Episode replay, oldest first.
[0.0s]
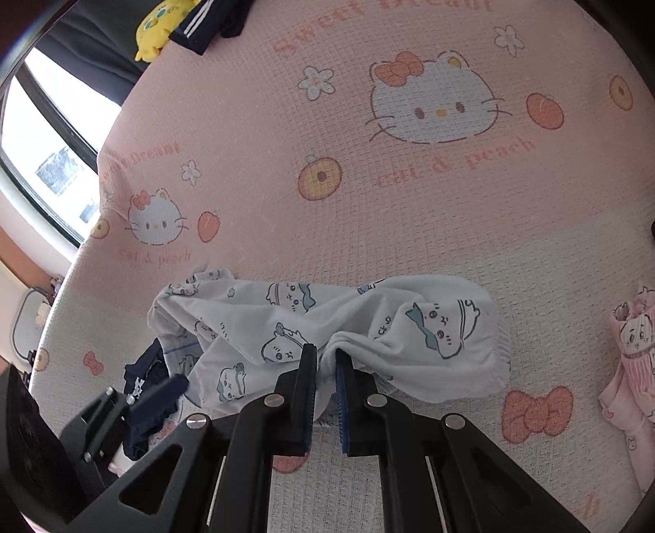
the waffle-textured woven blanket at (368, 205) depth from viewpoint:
278 mm
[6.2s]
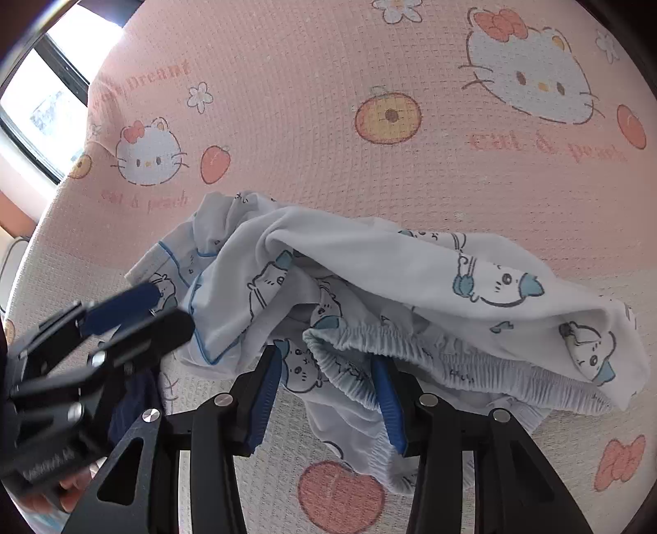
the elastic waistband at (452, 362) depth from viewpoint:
107 mm
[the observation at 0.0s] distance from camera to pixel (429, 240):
218 mm
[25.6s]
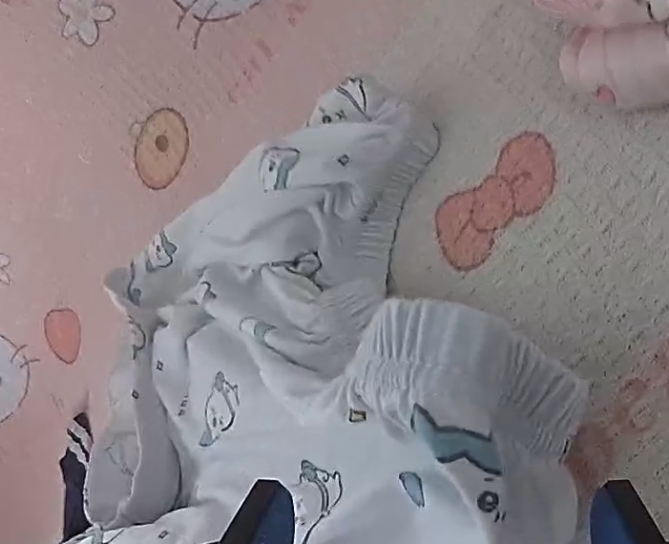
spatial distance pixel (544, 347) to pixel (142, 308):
255 mm
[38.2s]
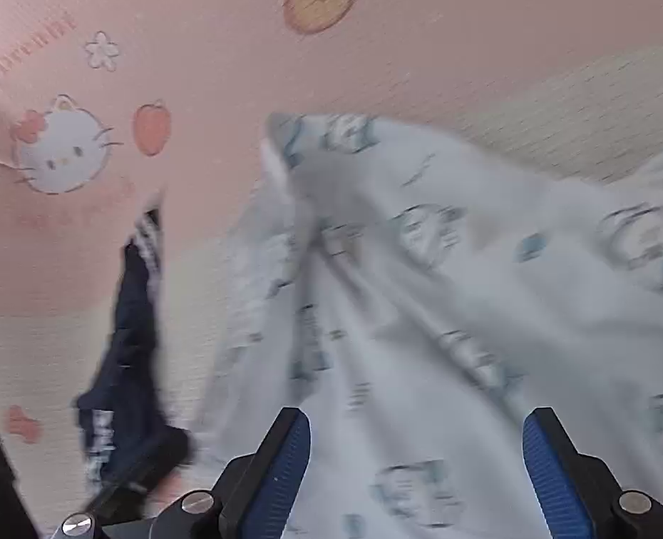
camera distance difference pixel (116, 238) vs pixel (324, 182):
265 mm
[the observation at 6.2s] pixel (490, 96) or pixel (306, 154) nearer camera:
pixel (490, 96)
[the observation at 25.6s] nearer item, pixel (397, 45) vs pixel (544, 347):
pixel (544, 347)
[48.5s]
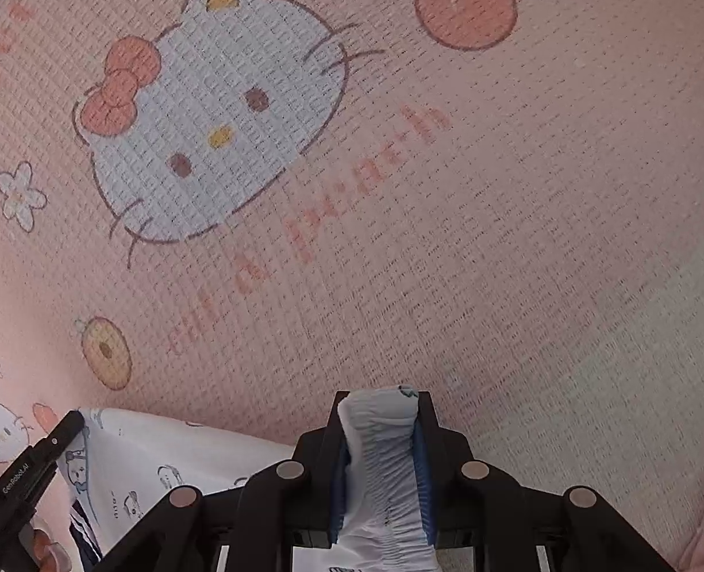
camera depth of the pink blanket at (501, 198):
145 mm
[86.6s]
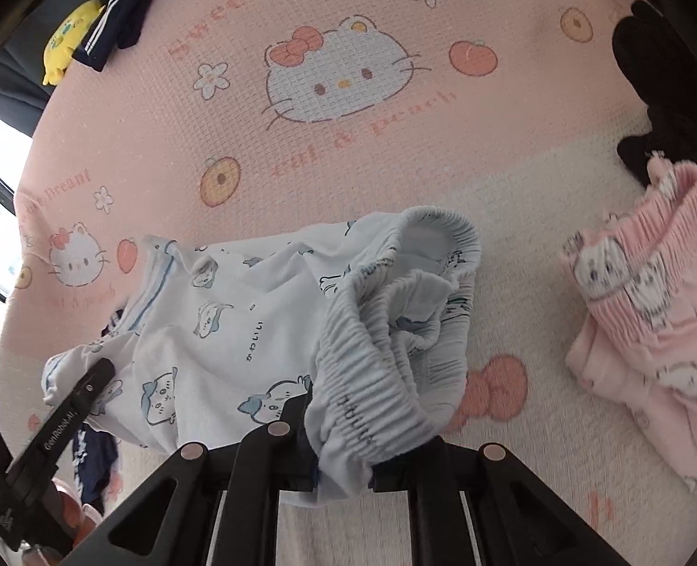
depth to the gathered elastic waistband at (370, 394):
69 mm
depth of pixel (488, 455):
63 mm
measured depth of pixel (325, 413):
70 mm
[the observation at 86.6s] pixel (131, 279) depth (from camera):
326 mm
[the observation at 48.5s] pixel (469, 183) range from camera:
154 mm
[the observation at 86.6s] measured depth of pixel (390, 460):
69 mm
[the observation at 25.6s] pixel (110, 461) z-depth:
315 mm
